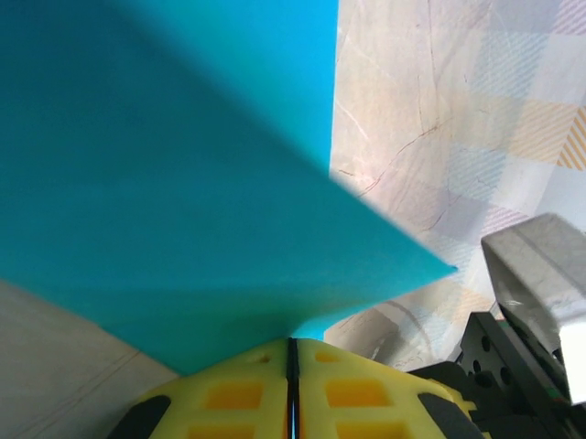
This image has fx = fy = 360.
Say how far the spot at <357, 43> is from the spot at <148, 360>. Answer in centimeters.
roughly 7.4 centimeters
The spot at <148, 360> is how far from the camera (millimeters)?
roughly 62 millimeters
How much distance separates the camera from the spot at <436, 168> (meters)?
roughly 0.137 meters
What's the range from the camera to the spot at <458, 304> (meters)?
roughly 0.285 meters
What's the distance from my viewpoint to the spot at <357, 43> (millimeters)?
roughly 75 millimeters
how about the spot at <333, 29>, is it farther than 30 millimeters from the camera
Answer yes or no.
yes
